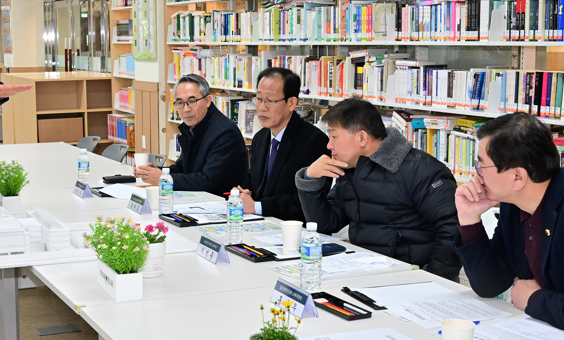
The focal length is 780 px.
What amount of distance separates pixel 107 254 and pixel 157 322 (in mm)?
316

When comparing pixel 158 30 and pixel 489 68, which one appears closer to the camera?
pixel 489 68

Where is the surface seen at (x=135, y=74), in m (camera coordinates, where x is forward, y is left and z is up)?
(9.46, 1.80, 1.17)

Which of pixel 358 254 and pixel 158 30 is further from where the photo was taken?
pixel 158 30

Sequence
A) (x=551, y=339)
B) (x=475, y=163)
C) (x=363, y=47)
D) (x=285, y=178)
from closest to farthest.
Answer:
(x=551, y=339) → (x=475, y=163) → (x=285, y=178) → (x=363, y=47)

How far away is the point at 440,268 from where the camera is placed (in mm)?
3188

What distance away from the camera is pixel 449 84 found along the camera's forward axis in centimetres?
519

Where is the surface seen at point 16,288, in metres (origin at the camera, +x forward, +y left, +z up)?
(3.54, 1.22, -0.54)

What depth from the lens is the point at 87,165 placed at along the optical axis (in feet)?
14.3

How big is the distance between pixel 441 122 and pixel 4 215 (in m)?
3.26

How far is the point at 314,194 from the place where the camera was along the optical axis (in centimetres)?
341

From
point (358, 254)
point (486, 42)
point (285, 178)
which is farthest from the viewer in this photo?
point (486, 42)

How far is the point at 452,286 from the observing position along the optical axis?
8.54ft

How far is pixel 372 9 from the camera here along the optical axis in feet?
18.6

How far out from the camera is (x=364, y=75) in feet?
19.2

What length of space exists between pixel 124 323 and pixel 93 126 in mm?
8501

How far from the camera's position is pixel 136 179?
4561 millimetres

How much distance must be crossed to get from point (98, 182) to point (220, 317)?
2.56 metres

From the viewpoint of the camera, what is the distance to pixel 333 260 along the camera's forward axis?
2.87 metres

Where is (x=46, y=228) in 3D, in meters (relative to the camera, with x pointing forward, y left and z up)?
(2.90, 0.89, -0.22)

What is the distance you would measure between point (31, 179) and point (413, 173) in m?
2.58

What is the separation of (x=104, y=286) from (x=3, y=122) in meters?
7.85

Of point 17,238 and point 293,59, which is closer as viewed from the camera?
point 17,238
